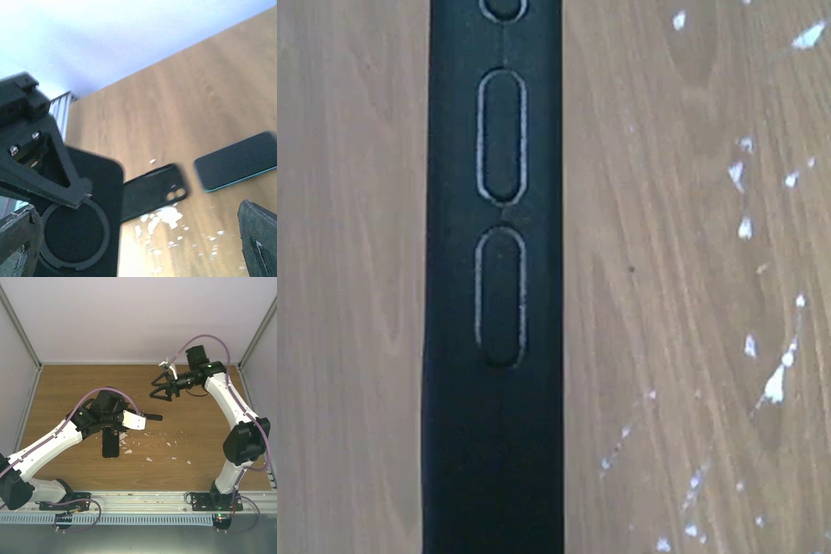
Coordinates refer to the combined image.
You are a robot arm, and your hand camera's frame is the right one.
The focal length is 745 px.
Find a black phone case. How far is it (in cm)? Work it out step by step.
Location: (493, 257)
Endpoints: (426, 321), (562, 324)
Size in the image = √((562 − 426)² + (324 − 321)²) = 136 px
Real size ≈ 1.2 cm
Distance from the camera = focal length × real size / size in the image = 745 × 1.2 / 136 = 6.6 cm
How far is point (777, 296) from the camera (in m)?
0.297
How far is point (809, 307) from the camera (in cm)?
28.9
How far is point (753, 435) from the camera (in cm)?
29.8
